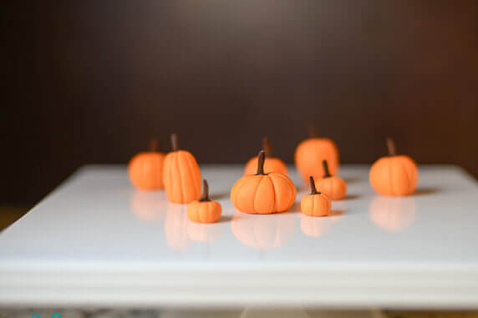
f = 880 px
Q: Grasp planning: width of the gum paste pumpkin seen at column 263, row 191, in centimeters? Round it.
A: Best guess: 3 centimeters.
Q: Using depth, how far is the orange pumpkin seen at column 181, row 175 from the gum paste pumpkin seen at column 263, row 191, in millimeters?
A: They're about 47 millimeters apart.
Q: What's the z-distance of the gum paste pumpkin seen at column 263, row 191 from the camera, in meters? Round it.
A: I'd estimate 0.41 meters.
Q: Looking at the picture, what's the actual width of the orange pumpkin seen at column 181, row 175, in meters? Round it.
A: It measures about 0.02 meters.
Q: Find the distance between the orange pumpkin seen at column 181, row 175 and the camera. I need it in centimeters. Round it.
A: 44 centimeters.
